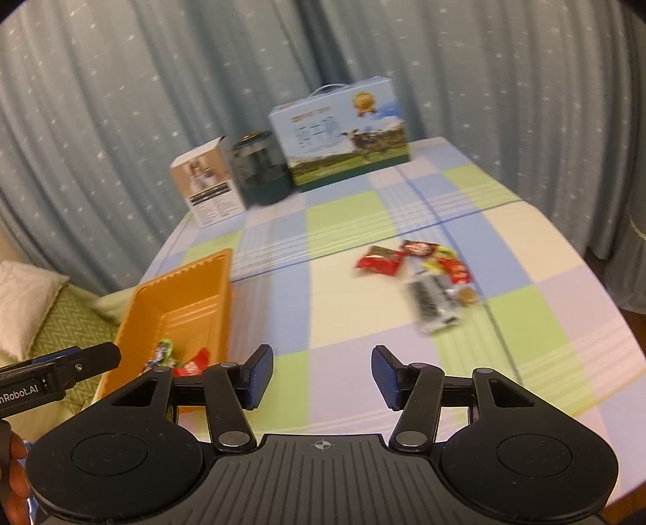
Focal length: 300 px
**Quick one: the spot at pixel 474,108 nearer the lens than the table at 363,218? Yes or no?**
no

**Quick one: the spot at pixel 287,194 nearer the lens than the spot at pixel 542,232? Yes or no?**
no

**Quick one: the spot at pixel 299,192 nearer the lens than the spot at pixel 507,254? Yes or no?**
no

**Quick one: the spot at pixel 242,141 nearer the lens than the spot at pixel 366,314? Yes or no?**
no

